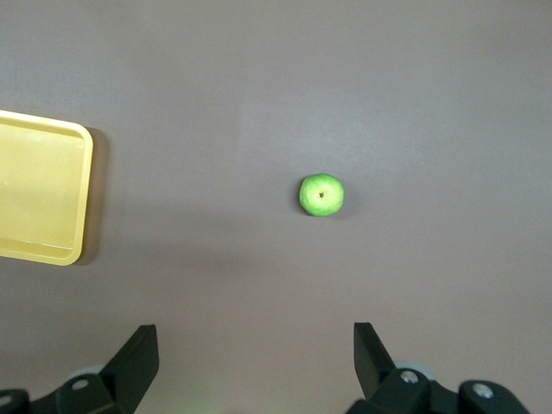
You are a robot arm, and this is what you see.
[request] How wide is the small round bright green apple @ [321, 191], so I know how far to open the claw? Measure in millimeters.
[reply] Close to 75 mm.
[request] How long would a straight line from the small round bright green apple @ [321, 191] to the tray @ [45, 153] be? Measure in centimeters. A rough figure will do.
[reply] Around 52 cm.
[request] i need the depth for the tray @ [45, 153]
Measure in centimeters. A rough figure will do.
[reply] Close to 62 cm.
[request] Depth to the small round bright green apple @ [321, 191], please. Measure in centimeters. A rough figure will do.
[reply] About 57 cm from the camera.
